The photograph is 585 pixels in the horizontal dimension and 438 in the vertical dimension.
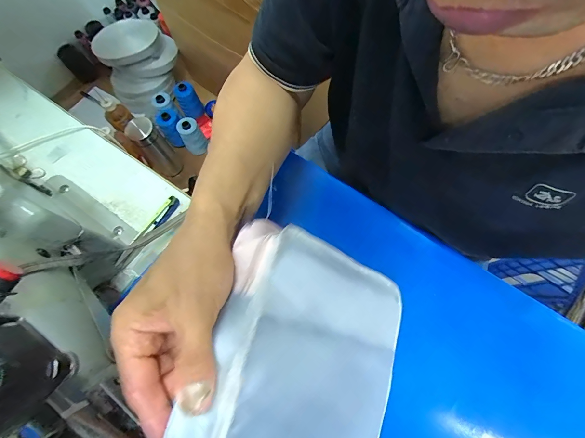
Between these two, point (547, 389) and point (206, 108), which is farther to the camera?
point (206, 108)

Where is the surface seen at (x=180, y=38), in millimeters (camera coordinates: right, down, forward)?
(-340, -548, 871)

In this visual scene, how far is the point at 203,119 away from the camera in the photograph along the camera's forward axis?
95.5cm

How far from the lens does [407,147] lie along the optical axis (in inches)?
11.14

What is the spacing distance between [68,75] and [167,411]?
51.99 inches

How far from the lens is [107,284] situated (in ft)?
1.25

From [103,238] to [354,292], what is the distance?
11.70 inches

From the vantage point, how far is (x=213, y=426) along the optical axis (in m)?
0.17

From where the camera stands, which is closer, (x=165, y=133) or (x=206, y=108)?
(x=165, y=133)

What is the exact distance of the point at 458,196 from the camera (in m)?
0.28

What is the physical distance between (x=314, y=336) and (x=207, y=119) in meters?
0.92

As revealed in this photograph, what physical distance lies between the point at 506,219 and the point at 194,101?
0.94 meters

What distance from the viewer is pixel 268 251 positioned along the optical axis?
8.22 inches

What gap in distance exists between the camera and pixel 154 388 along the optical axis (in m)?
0.18

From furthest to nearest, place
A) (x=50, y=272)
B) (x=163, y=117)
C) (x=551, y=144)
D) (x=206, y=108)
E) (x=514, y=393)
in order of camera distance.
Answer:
1. (x=206, y=108)
2. (x=163, y=117)
3. (x=514, y=393)
4. (x=50, y=272)
5. (x=551, y=144)

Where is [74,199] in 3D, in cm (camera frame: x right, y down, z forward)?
(-31.9, -2.9, 42.1)

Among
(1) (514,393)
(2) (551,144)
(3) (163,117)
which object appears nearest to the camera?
(2) (551,144)

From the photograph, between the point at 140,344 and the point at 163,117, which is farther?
the point at 163,117

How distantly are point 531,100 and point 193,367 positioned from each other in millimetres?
259

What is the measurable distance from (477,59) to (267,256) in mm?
193

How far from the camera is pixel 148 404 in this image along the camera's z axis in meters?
0.18

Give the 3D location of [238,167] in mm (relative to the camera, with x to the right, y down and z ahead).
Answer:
(-49, -46, 259)

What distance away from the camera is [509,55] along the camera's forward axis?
175mm
